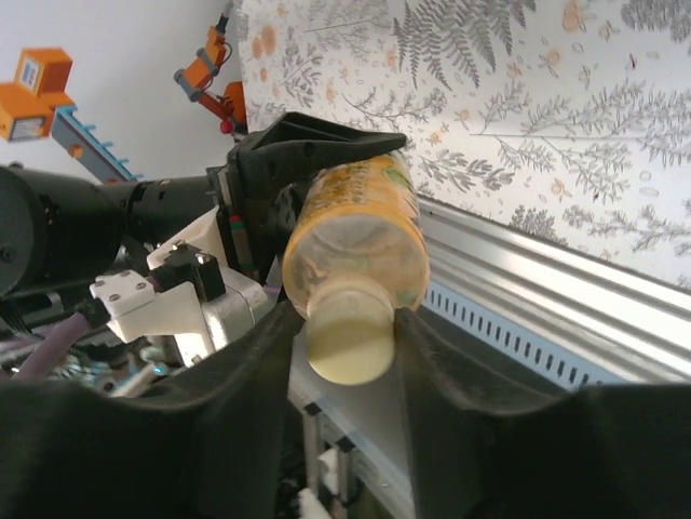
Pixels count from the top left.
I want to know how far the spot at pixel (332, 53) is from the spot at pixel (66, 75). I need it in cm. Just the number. 40.0
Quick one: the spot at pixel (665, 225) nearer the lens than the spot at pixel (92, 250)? no
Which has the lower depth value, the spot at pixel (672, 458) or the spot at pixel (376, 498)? spot at pixel (672, 458)
